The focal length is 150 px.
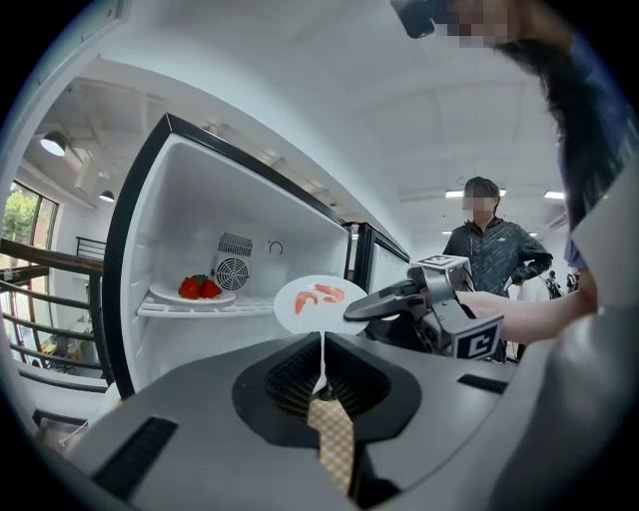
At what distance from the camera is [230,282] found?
0.336 meters

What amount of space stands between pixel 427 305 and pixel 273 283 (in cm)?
40.4

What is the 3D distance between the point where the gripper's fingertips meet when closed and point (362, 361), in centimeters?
4.5

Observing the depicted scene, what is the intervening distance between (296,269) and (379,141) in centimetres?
314.7

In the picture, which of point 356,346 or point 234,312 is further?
point 234,312

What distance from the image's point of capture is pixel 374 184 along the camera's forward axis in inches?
97.56

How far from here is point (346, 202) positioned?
2148 mm

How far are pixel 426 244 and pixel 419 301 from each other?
6435 mm

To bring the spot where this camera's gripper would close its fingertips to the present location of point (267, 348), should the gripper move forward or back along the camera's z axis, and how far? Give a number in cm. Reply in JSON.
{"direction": "back", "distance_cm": 3.2}

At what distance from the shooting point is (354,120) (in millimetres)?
1886

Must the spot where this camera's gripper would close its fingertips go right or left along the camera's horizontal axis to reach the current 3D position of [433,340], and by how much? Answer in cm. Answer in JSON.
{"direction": "right", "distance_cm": 11.1}

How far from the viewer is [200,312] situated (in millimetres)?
165

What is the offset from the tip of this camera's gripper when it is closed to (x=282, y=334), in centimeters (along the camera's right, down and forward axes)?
(-13.9, 20.8, 35.4)

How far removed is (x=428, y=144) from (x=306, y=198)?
3430mm

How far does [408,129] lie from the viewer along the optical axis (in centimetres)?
194.2

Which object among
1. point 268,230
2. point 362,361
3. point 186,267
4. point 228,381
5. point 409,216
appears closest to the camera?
point 228,381

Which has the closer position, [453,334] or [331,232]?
[453,334]

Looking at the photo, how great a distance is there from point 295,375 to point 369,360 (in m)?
0.044

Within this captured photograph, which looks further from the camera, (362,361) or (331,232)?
(331,232)

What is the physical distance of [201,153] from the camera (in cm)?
12.4

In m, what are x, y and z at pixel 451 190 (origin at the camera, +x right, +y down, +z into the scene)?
(3.182, -1.638, 2.816)

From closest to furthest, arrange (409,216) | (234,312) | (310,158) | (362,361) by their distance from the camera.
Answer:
(362,361)
(234,312)
(310,158)
(409,216)

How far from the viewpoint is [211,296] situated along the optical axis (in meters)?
0.212

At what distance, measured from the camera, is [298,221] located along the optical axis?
32.3 centimetres

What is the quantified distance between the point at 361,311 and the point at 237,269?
314mm

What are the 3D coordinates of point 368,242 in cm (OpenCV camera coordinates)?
(11.7, -3.7, 35.8)

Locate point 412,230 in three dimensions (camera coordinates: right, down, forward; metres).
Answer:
(3.534, -1.046, 5.255)
